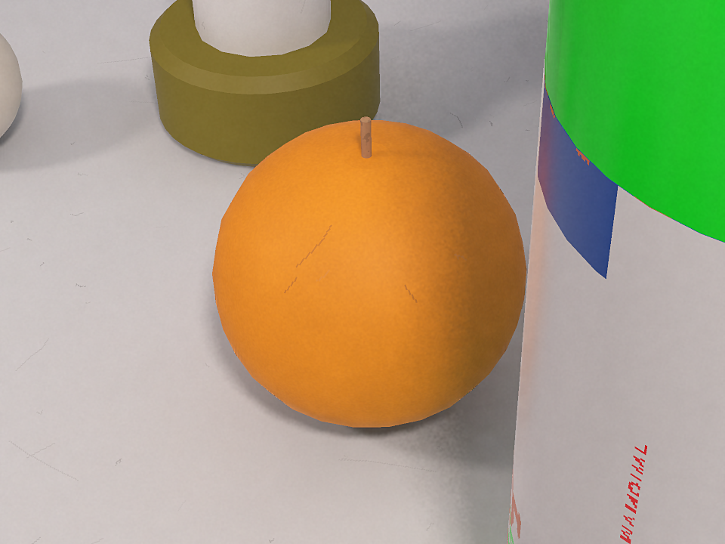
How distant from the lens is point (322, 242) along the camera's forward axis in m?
0.302

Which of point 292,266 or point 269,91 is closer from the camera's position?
point 292,266

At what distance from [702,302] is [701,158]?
2.1cm

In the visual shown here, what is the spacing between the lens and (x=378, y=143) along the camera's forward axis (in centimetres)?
31.9

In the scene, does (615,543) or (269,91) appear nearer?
(615,543)

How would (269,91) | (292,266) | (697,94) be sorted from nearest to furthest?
(697,94) < (292,266) < (269,91)

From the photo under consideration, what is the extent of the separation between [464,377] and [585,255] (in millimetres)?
139

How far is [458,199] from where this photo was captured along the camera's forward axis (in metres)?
0.311

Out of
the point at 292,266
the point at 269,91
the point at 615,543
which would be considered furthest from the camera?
the point at 269,91

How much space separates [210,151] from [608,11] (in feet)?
0.947

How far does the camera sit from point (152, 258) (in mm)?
404

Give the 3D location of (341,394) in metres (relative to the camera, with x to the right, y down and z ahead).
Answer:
(-0.005, 0.029, 0.312)

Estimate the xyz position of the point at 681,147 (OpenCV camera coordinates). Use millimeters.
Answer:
(38, -15, 157)

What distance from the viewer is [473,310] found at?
309 millimetres

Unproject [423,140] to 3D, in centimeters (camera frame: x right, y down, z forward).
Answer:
(1.5, -3.2, 32.4)

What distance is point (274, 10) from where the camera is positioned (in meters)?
0.416

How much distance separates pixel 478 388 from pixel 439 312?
0.060 m

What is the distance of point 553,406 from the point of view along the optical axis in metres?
0.206

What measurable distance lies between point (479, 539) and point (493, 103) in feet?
0.633

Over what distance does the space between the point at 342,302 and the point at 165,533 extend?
75mm

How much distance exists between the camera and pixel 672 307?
17.1cm

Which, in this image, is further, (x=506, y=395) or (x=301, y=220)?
(x=506, y=395)

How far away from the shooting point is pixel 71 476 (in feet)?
1.108
